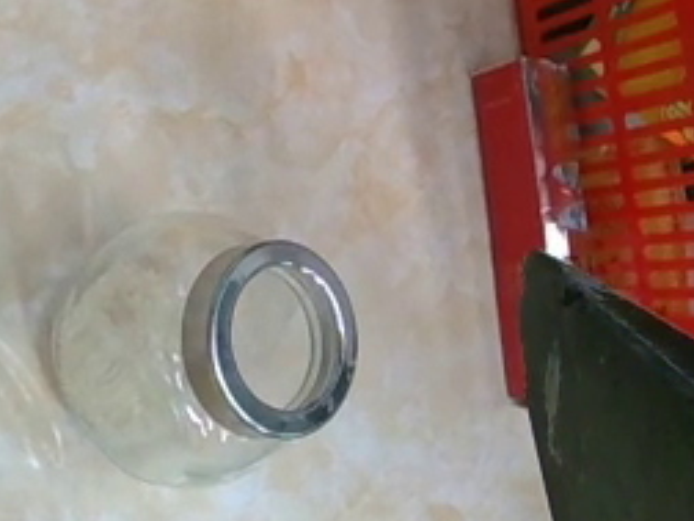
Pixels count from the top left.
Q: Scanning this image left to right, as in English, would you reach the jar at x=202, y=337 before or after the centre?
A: Before.
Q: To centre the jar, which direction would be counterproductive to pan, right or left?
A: Right.
